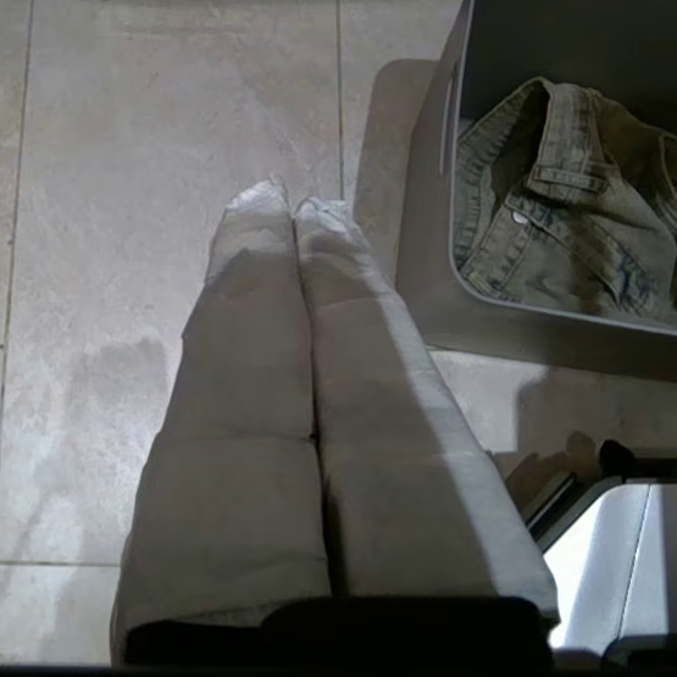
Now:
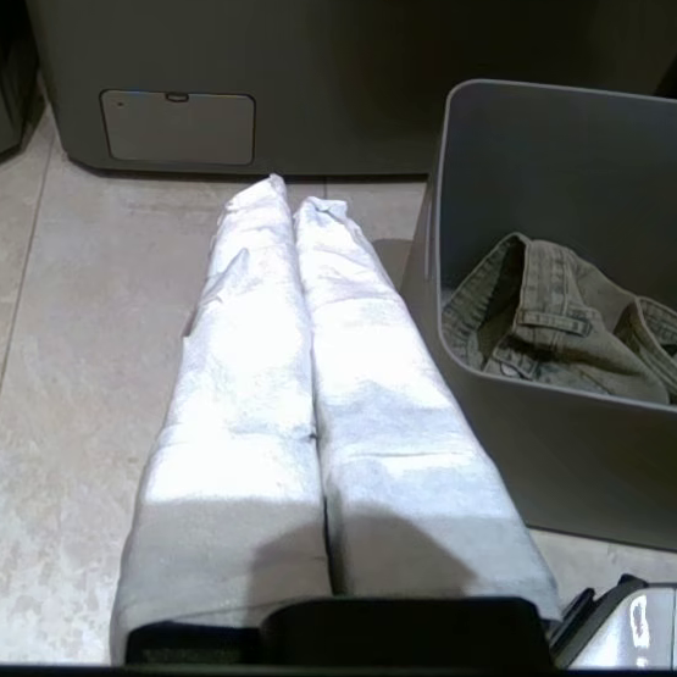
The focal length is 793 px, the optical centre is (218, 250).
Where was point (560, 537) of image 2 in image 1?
[549, 368]
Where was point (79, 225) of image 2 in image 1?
[76, 55]
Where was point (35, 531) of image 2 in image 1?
[64, 376]
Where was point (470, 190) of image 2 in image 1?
[496, 38]
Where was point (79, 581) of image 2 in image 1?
[109, 420]
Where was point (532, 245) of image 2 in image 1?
[556, 95]
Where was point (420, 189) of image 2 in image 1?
out of view
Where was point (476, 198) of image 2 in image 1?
[502, 44]
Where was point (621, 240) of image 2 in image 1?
[654, 82]
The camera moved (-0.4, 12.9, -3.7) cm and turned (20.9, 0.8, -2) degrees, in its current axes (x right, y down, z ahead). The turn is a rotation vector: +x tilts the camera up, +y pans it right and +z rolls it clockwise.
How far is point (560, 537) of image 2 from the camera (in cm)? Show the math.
Match in image 1: (549, 368)
Lens distortion: small
With the camera's turn undone = (549, 368) rotated by (-20.9, -0.8, 2) degrees = (570, 708)
Shift in y = 708 - 537 = 171 px
Pixels from centre = 708 - 250 = 458 px
Depth = (focal length × move down - pixels from centre × move ahead) / shift = (793 × 12.9 - 458 × (-3.7)) / 171 = (10229.7 - (-1694.6)) / 171 = 11924.3 / 171 = 69.7 cm
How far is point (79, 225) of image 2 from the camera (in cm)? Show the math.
Match in image 1: (76, 55)
Lens distortion: small
With the camera's turn undone = (76, 55) rotated by (-20.9, -0.8, 2) degrees = (69, 343)
Shift in y = 343 - 225 = 118 px
Pixels from centre = 343 - 250 = 93 px
Depth = (focal length × move down - pixels from centre × move ahead) / shift = (793 × 12.9 - 93 × (-3.7)) / 118 = (10229.7 - (-344.1)) / 118 = 10573.8 / 118 = 89.6 cm
